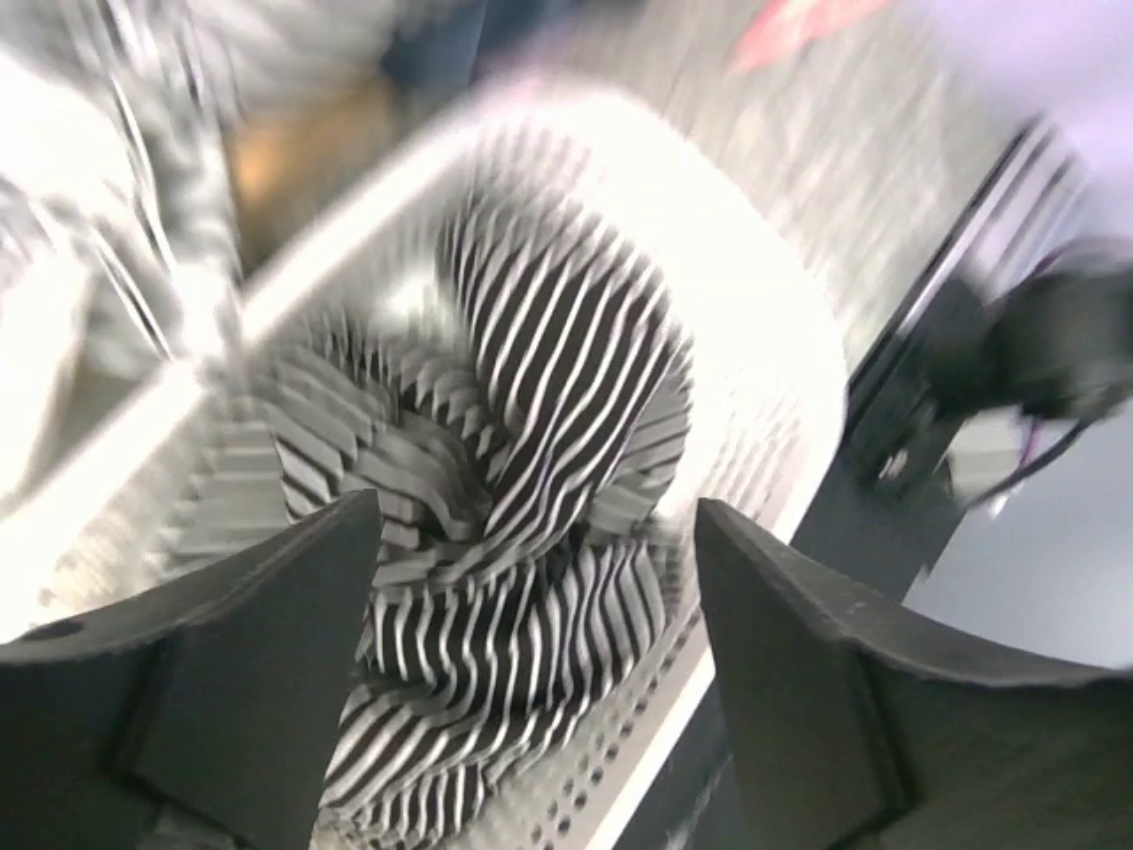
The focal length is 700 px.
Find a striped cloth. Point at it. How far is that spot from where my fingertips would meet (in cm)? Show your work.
Where the fingertips would meet: pixel (536, 512), depth ≈ 14.9 cm
Striped cloth: pixel (517, 443), depth ≈ 25.4 cm
Ahead = object depth - fingertip depth = 25.4 - 14.9 = 10.5 cm
Right of the fingertips ≈ -1.1 cm
Down from the fingertips ≈ -1.3 cm
Total distance = √(ahead² + right² + down²) = √(10.5² + (-1.1)² + (-1.3)²) = 10.6 cm
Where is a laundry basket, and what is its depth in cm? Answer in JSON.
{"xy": [96, 539], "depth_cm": 23.4}
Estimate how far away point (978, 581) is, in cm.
49.0
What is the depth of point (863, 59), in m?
0.53
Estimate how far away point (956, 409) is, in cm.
46.6
